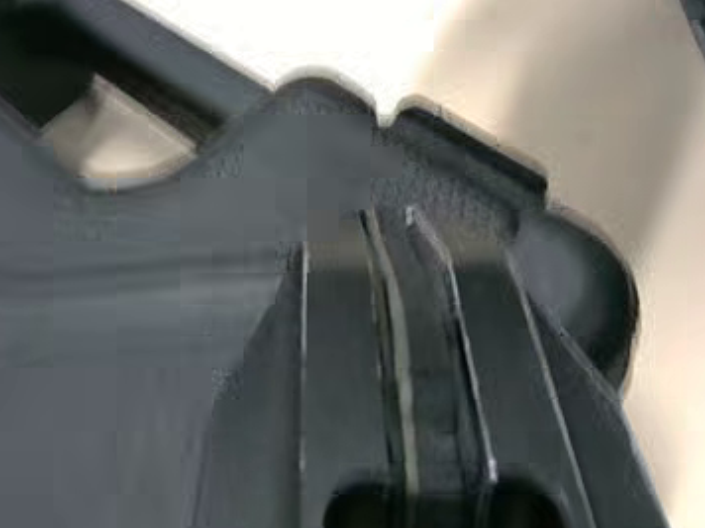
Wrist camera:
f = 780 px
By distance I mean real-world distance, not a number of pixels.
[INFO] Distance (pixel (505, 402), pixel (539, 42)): 19.6 cm
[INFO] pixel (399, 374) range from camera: 6.3 cm
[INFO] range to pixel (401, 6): 25.3 cm
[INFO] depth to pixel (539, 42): 23.4 cm
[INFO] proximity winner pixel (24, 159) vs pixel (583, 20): Pixel (24, 159)
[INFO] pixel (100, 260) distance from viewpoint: 12.5 cm
